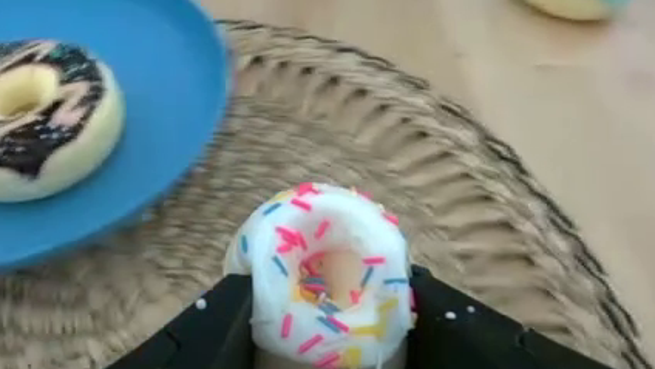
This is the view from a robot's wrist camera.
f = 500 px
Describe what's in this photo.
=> A black gripper holds a white-iced donut with colorful sprinkles over a round woven mat, beside a blue plate with a dark-iced donut on it.
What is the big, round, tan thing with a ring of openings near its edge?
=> It's a woven placemat.
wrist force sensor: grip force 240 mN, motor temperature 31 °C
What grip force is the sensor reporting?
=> 240 mN
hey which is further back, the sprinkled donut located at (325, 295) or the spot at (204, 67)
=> Farther: the spot at (204, 67)
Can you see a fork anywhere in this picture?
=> No, there's no fork.
